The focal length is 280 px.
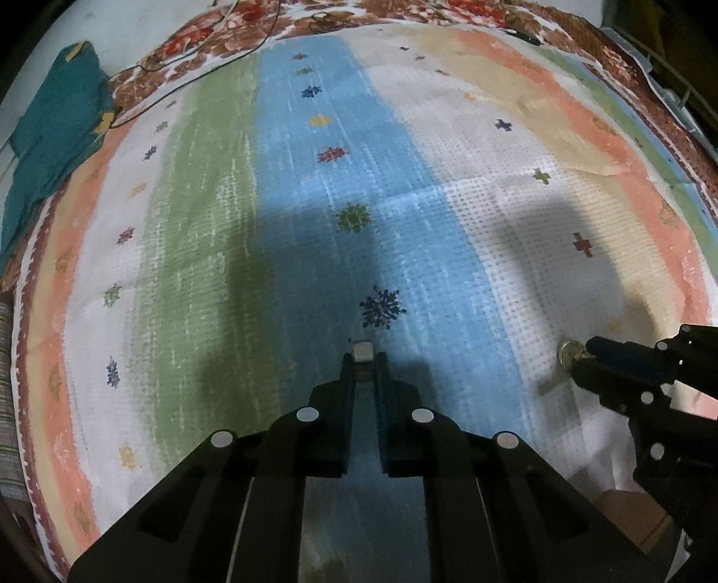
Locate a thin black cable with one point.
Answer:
[201,76]

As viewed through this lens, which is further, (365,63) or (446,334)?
(365,63)

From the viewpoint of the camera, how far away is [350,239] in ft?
0.494

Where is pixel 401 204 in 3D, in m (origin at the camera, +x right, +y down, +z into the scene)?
(0.022, -0.054, 0.156)

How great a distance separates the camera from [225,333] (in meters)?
0.135

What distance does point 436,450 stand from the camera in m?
0.062

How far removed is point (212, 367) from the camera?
0.128 metres

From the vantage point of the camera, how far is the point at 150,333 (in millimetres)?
134

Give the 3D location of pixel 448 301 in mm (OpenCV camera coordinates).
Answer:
(43, 3, 134)

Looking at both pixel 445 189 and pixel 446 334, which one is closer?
pixel 446 334

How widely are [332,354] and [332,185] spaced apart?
0.104 meters

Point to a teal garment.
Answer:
[54, 134]

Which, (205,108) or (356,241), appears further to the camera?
(205,108)

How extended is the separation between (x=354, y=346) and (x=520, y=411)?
9.0 cm

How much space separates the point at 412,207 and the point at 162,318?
168mm

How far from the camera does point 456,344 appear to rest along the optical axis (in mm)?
127

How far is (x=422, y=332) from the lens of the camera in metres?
0.130

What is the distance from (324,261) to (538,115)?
0.260 metres

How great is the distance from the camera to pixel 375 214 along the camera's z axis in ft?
0.507
